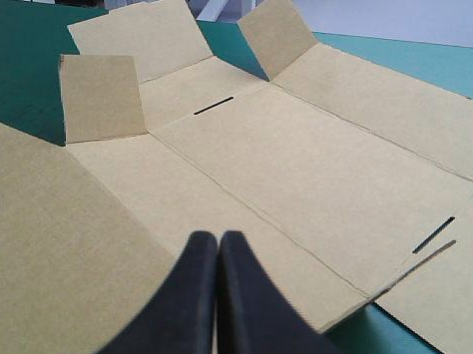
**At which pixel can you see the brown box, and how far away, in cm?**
291,170, 48 cm

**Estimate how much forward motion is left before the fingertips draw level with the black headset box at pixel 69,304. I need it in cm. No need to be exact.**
black headset box not found

